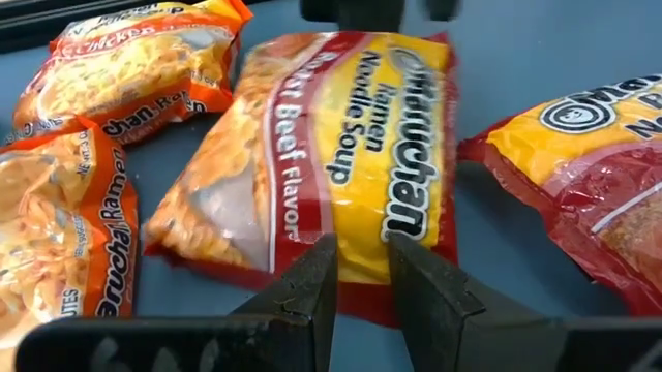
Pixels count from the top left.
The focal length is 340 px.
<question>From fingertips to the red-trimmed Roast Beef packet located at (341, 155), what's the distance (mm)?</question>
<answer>31 mm</answer>
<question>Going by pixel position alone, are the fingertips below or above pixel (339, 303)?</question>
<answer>above</answer>
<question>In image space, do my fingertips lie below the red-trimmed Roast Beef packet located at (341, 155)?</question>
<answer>yes</answer>
